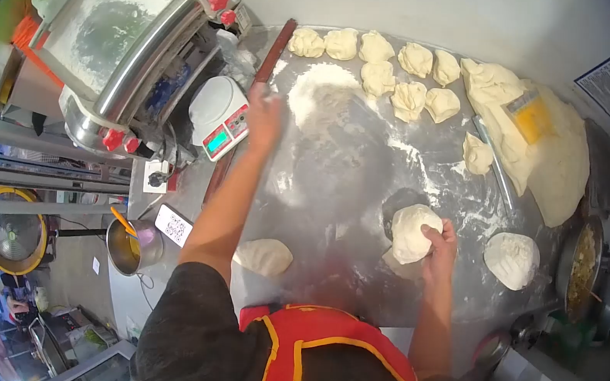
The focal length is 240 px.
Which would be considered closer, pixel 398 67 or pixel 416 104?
pixel 416 104

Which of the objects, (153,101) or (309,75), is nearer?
(153,101)

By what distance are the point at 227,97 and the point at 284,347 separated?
525 mm

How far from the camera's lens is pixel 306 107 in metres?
0.53

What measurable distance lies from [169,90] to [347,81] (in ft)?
1.43

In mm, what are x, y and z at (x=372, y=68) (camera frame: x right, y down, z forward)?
(157, -287, 487)

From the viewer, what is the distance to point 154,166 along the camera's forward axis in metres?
0.52

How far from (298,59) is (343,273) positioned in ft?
1.82

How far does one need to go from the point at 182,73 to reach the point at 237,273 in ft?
1.64

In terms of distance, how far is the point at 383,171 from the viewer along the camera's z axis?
1.723 feet

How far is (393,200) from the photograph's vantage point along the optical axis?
0.52 metres

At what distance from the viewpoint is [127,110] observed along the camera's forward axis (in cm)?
31.2

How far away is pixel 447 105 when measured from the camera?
18.55 inches

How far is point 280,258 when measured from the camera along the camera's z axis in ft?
1.68

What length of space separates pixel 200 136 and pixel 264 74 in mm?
226

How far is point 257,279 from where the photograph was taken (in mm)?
520

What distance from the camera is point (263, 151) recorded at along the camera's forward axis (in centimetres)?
39.5

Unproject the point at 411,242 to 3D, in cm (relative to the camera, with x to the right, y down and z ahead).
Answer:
(18.8, 9.4, 38.4)

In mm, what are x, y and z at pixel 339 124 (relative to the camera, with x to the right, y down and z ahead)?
(81, -153, 536)

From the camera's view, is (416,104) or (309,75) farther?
(309,75)

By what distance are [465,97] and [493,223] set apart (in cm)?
35.7
